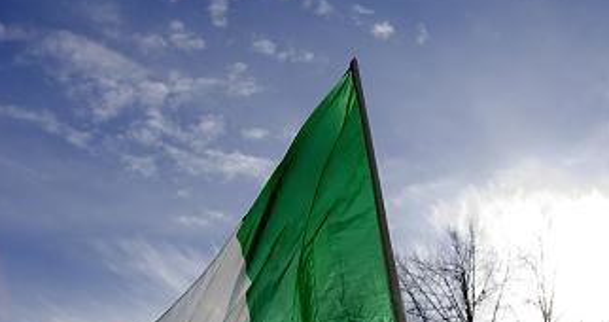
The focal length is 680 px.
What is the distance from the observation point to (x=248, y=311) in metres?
4.45

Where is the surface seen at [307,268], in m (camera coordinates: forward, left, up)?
(4.53, -0.02, -0.73)

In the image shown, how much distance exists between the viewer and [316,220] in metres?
4.66

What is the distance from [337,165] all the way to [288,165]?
348 millimetres

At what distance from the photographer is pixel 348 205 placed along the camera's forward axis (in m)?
4.66

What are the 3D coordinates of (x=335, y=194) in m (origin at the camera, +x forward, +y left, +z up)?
(4.70, -0.22, -0.24)

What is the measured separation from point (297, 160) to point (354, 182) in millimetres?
435

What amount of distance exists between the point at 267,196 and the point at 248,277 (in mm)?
594

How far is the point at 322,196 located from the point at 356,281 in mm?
673

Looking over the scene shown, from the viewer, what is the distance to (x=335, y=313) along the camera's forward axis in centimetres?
432

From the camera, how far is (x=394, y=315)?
3.74 metres

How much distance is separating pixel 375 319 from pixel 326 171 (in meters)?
1.12

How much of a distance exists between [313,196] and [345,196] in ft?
0.74

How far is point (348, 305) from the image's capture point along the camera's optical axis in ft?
14.2

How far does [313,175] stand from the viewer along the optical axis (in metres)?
4.78

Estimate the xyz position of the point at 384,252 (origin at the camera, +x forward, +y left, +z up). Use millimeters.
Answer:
(4065, -490, -562)

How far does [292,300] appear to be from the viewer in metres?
4.41

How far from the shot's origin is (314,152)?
480cm
